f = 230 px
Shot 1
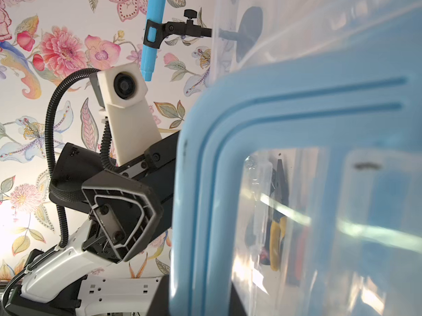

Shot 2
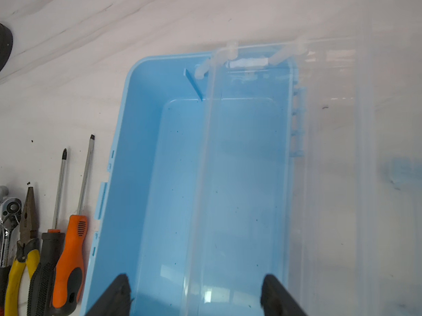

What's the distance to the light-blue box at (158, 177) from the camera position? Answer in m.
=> Approx. 0.261 m.
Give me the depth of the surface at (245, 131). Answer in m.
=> Approx. 0.251 m.
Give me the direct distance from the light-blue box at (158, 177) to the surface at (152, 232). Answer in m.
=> Approx. 0.057 m.
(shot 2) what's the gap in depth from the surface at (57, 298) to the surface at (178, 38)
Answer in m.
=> Approx. 0.075 m.
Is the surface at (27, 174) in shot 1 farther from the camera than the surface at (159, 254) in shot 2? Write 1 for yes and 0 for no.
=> 1
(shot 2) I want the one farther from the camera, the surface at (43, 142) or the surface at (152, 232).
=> The surface at (43, 142).
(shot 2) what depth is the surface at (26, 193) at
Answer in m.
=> Approx. 0.317 m.
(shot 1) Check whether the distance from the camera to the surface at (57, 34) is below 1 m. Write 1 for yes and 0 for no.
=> 1
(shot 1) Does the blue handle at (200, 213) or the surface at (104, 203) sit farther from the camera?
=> The surface at (104, 203).
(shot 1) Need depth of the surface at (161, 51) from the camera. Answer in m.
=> Approx. 0.674 m.
